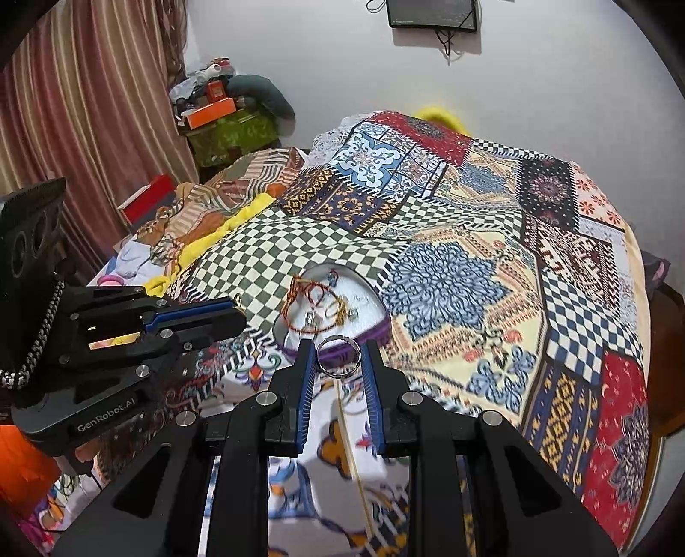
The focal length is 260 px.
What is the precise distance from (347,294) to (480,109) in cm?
123.7

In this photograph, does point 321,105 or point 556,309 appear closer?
point 556,309

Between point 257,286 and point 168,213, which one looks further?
point 168,213

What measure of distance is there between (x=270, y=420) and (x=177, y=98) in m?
1.961

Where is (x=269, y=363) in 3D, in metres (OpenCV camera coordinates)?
(-0.061, 0.076, 0.239)

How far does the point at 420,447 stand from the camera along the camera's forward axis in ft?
0.186

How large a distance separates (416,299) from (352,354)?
0.081m

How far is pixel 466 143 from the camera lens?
1.853ft

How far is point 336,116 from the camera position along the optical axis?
51.93 inches

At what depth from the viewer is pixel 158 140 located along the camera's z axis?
126.3 centimetres

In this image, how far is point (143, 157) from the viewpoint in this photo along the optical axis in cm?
125.3

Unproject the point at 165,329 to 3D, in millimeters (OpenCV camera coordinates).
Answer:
(-89, 25, 119)

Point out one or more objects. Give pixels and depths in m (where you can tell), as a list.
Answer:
- wide silver ring (338, 356)
- patchwork bedspread (471, 266): 0.257 m
- tray (377, 302): 0.227 m

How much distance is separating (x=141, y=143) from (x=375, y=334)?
1863 mm

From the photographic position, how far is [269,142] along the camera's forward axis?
60.36 inches

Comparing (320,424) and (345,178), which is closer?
(320,424)

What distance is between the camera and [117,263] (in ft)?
2.206

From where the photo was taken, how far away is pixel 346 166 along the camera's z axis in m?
0.463
